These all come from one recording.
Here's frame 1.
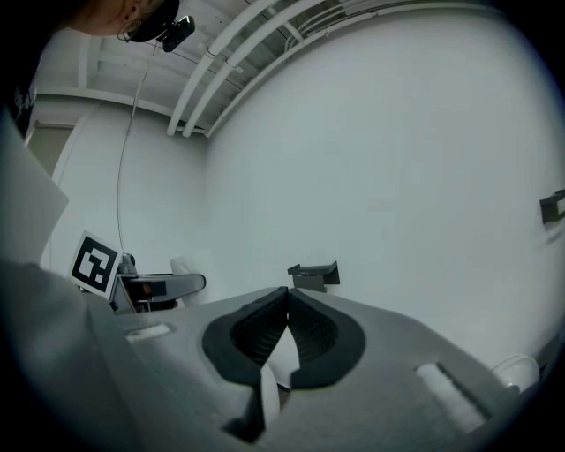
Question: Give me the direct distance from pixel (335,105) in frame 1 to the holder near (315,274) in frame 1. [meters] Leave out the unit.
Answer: 0.771

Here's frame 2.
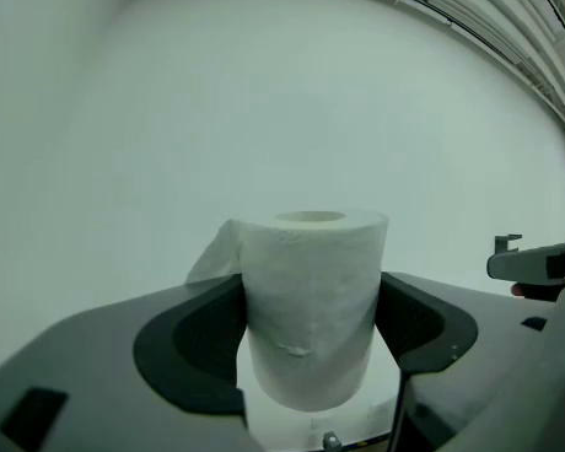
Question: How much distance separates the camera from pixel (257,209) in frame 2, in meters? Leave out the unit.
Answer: 0.542

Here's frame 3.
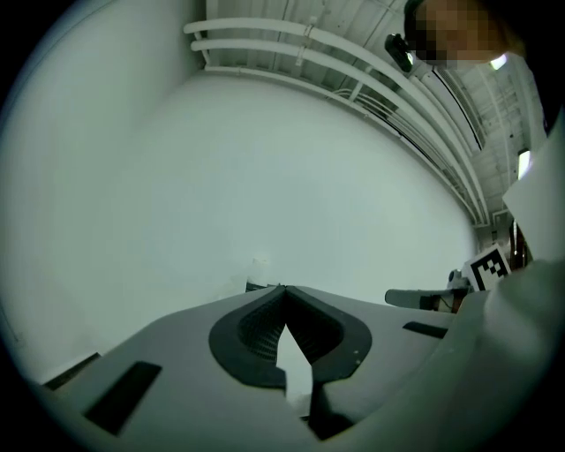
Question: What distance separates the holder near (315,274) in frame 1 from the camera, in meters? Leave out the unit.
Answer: 0.455

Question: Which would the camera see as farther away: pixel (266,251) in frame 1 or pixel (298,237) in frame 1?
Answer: pixel (266,251) in frame 1

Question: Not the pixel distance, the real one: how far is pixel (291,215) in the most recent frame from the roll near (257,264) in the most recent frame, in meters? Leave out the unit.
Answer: 0.272

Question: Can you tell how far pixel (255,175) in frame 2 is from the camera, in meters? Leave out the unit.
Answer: 0.538

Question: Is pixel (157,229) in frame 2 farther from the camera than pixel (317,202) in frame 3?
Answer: no

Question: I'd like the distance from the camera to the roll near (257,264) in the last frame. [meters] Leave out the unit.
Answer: 0.546

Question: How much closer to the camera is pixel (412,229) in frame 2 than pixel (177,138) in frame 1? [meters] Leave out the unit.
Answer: 0.556

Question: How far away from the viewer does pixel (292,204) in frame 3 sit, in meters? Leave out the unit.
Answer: 0.639

